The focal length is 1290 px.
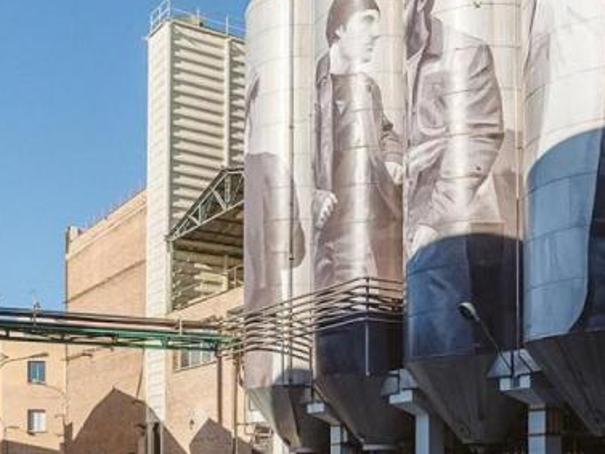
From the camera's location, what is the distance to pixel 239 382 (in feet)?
182

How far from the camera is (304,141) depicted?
47.1 metres

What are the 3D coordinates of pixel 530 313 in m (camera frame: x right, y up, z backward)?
(5.49, -2.09, -31.01)

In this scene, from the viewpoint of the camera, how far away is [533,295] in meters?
30.8

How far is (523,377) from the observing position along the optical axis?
32202 mm

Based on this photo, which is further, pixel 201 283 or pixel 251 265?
pixel 201 283

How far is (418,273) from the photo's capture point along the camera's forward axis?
36291mm

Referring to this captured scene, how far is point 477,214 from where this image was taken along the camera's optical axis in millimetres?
35209

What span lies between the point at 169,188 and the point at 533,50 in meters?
37.2

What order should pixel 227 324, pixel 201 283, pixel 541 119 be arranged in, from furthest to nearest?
pixel 201 283, pixel 227 324, pixel 541 119

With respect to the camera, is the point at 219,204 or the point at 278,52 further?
the point at 219,204

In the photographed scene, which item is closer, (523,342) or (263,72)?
(523,342)

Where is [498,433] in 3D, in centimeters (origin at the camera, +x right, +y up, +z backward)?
(546, -575, -3603)

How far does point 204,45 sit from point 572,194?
137 feet

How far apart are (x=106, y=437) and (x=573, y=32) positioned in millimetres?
49049

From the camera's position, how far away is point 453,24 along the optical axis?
36569 mm

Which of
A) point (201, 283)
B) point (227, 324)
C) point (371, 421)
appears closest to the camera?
point (371, 421)

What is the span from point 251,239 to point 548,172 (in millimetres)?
18878

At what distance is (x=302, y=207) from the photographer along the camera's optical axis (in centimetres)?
4635

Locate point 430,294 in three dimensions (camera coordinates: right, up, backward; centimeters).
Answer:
(356, -186, -3574)

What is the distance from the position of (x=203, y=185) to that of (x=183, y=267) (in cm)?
433

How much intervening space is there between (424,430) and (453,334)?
14.7 feet

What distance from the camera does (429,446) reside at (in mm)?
38271
